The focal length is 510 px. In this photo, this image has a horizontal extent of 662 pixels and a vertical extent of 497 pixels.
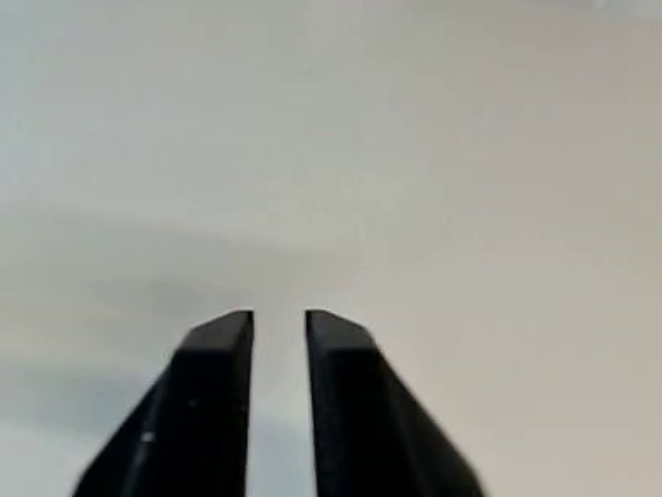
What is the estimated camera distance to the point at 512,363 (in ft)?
0.59

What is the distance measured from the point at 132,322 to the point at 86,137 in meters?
0.12

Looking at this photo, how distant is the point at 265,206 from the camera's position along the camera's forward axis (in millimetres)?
230

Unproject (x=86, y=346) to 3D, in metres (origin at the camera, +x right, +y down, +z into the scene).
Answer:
(-0.082, 0.033, 0.163)

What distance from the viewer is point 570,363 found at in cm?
18.4

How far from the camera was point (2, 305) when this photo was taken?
0.562 ft

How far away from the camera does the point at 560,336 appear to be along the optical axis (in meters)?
0.19

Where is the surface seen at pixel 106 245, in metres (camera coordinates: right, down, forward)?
(-0.090, -0.001, 0.199)

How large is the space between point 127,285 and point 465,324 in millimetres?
127

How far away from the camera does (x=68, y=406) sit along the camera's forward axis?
0.15 m

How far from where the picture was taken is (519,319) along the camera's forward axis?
0.20 metres

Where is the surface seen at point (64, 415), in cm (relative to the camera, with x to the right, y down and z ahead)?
(-8.0, 5.0, 14.4)

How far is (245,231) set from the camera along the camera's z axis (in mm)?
215

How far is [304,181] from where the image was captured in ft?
0.81
